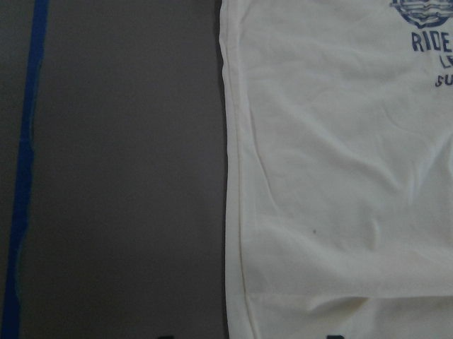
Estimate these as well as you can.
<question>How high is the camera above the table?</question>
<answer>The camera is at 21.1 cm.</answer>
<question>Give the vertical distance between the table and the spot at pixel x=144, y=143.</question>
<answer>It's 0.0 cm up.</answer>
